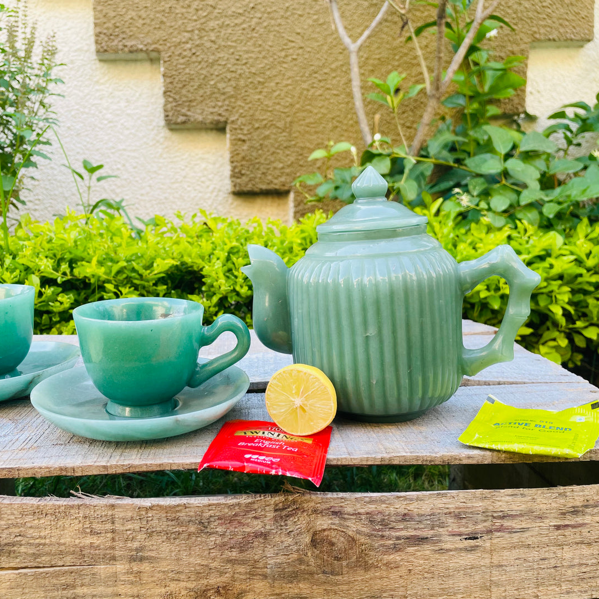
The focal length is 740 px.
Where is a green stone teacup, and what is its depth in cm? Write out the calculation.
Location: (150, 351)
Edge pixels: (83, 356), (248, 344)
Size in pixels = sqrt((248 - 83)**2 + (356 - 344)**2) = 165 px
Physical size ~ 10.1 cm
Depth = focal length * physical size / size in pixels = 740 * 10.1 / 165 = 45.3 cm
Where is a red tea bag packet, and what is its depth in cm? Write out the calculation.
Location: (267, 451)
Edge pixels: (210, 446), (327, 456)
Size in pixels = sqrt((327 - 210)**2 + (456 - 446)**2) = 117 px
Physical size ~ 6.7 cm
Depth = focal length * physical size / size in pixels = 740 * 6.7 / 117 = 42.4 cm
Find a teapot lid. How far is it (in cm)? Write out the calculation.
Location: (370, 208)
Edge pixels: (316, 228), (426, 217)
Size in pixels = sqrt((426 - 316)**2 + (228 - 217)**2) = 111 px
Physical size ~ 6.9 cm
Depth = focal length * physical size / size in pixels = 740 * 6.9 / 111 = 46.0 cm
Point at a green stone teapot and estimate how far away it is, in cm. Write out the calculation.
Location: (383, 306)
Edge pixels: (241, 270), (516, 332)
Size in pixels = sqrt((516 - 241)**2 + (332 - 270)**2) = 282 px
Physical size ~ 17.1 cm
Depth = focal length * physical size / size in pixels = 740 * 17.1 / 282 = 44.9 cm
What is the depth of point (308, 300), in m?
0.456
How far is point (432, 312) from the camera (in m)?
0.442
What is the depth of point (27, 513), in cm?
42.8
